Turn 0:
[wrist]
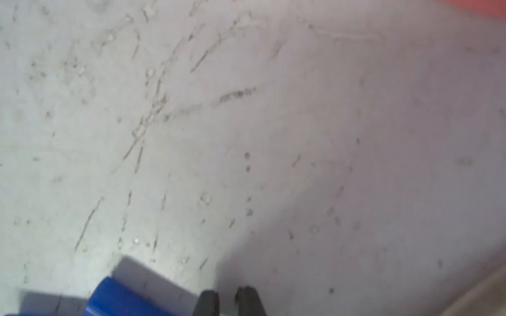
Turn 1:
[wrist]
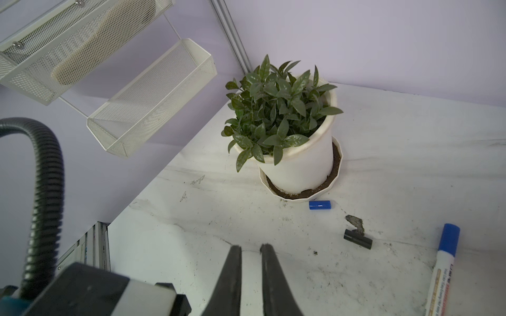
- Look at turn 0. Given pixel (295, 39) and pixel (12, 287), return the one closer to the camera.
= pixel (295, 39)
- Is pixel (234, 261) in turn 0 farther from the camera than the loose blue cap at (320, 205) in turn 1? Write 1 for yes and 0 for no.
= 0
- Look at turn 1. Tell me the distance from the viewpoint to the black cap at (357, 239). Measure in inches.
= 9.9
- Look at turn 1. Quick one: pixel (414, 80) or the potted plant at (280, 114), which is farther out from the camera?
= pixel (414, 80)
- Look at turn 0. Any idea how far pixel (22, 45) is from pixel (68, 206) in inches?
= 2.1
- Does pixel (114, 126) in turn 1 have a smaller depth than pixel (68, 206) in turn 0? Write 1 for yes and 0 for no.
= 0
